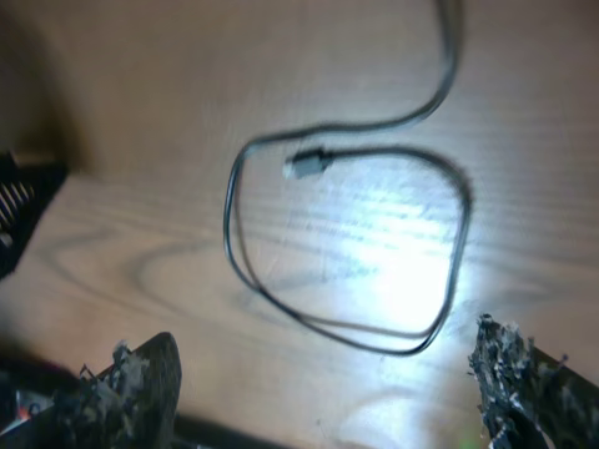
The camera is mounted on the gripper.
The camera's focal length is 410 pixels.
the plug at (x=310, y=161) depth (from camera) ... 206 mm
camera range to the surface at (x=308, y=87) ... 191 mm
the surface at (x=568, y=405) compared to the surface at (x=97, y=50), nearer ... the surface at (x=568, y=405)
